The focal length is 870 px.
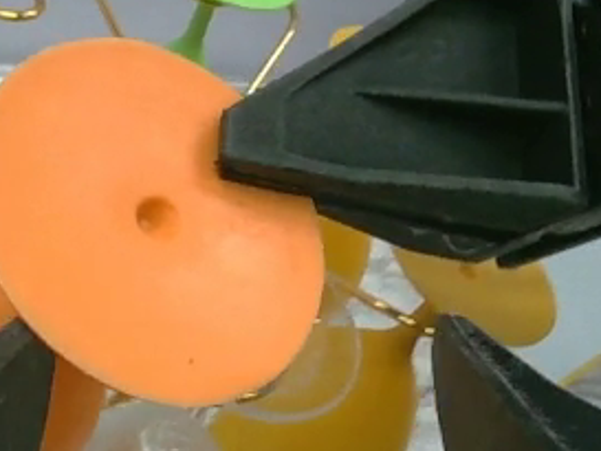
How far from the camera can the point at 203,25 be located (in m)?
0.431

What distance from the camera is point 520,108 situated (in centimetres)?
19.6

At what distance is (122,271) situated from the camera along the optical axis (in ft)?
0.513

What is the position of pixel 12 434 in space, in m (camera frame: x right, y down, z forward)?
(-0.041, 0.030, 0.122)

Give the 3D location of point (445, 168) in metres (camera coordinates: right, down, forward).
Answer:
(0.033, -0.013, 0.196)

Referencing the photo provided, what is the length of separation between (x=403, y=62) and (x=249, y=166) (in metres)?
0.049

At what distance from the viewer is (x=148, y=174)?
0.169 metres

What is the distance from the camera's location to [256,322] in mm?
168

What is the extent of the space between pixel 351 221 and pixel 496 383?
97 mm

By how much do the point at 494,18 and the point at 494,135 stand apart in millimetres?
32

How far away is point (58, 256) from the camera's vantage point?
15.0cm

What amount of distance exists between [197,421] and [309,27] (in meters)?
0.667

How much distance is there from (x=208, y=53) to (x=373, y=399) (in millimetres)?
615

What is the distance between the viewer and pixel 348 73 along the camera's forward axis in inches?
7.58

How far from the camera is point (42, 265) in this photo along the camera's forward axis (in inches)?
5.81

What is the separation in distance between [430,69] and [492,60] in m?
0.019

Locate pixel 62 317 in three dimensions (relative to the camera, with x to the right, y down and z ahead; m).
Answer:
(-0.040, 0.016, 0.145)

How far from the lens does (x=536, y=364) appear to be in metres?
0.775
